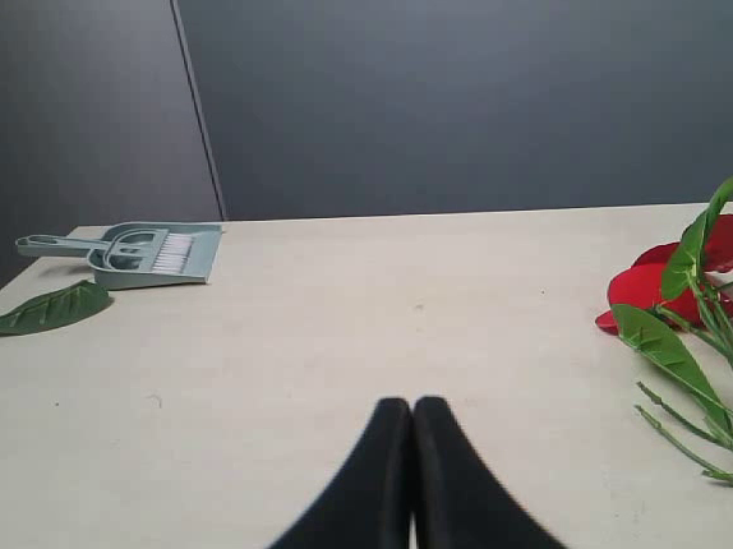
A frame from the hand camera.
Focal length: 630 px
measured fingertip distance to the red flower at 644,284: 38.8 cm
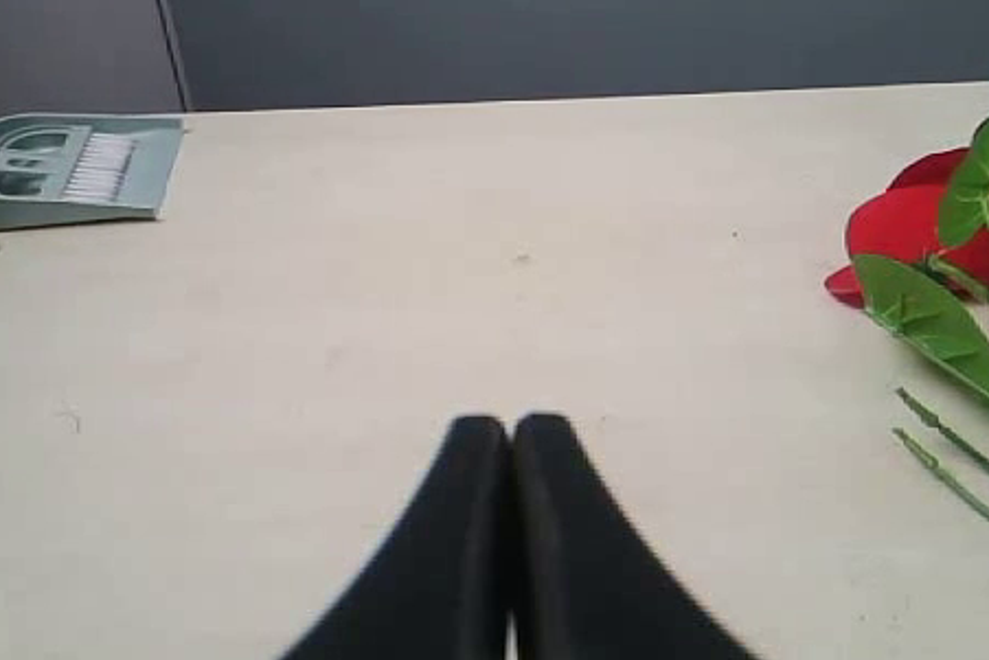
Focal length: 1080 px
measured fingertip distance to the red flower at 961,226: 37.5 cm
